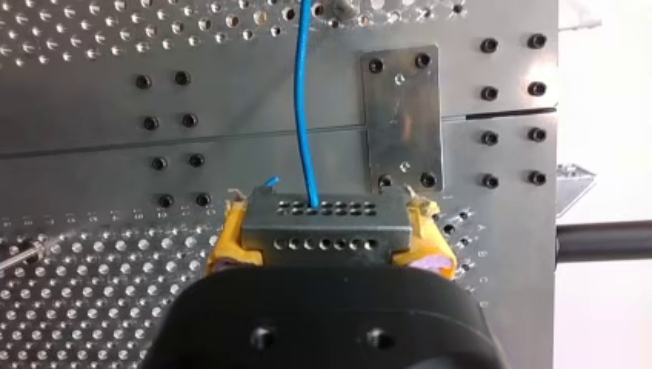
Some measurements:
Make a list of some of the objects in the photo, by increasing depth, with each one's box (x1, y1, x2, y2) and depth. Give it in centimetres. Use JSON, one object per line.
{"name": "black bolt", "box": [527, 34, 547, 49], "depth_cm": 29.9}
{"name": "black bolt", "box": [480, 38, 498, 54], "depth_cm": 30.4}
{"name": "black bolt", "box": [527, 81, 547, 97], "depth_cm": 30.5}
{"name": "black bolt", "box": [415, 52, 431, 69], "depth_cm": 30.7}
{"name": "black bolt", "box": [481, 86, 498, 101], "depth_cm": 31.1}
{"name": "black bolt", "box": [527, 128, 547, 143], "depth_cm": 31.1}
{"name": "black bolt", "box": [369, 58, 384, 74], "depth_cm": 31.2}
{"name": "black bolt", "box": [481, 131, 500, 146], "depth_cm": 31.8}
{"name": "black bolt", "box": [529, 171, 547, 186], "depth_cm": 31.9}
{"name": "black bolt", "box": [481, 174, 500, 189], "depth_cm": 32.3}
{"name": "black bolt", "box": [420, 172, 437, 188], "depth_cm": 32.6}
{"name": "black bolt", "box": [175, 71, 191, 86], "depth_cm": 33.7}
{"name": "black bolt", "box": [135, 75, 152, 89], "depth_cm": 34.3}
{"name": "black bolt", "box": [181, 114, 198, 128], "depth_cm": 34.4}
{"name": "black bolt", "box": [143, 117, 160, 131], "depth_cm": 34.9}
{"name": "black bolt", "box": [189, 154, 205, 168], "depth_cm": 35.1}
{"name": "black bolt", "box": [151, 157, 168, 171], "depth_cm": 35.7}
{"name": "black bolt", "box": [195, 194, 212, 208], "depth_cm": 35.9}
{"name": "black bolt", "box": [158, 194, 174, 209], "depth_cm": 36.3}

